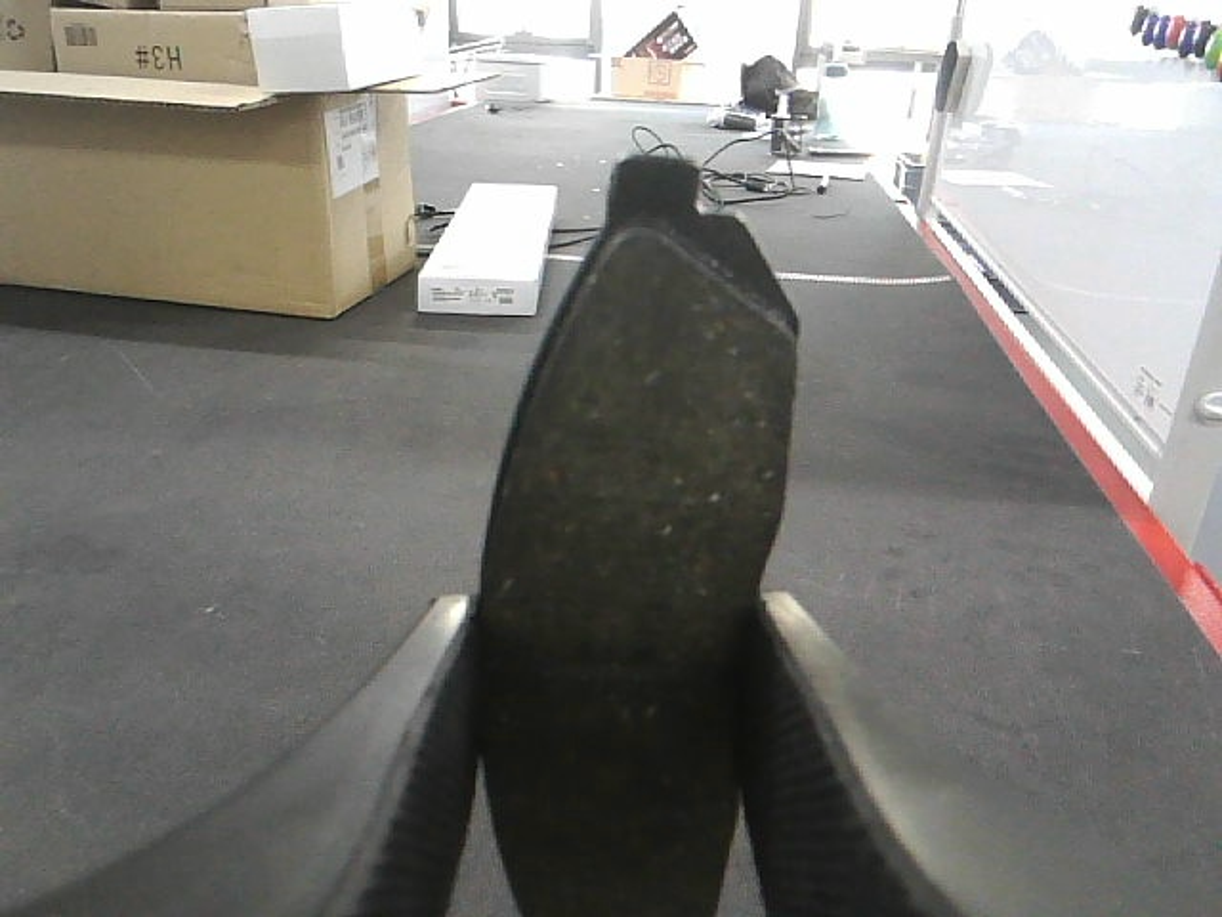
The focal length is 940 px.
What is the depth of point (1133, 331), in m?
0.855
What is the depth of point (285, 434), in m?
0.807
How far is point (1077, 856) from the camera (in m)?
0.070
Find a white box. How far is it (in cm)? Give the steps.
Pixel: (482, 268)
Edge pixels: (435, 247), (546, 251)
Apparent size = √((546 − 435)² + (251 − 247)²) = 111 px
Physical size ≈ 14.2 cm
Distance from the camera = focal length × physical size / apparent size = 940 × 14.2 / 111 = 120.3 cm
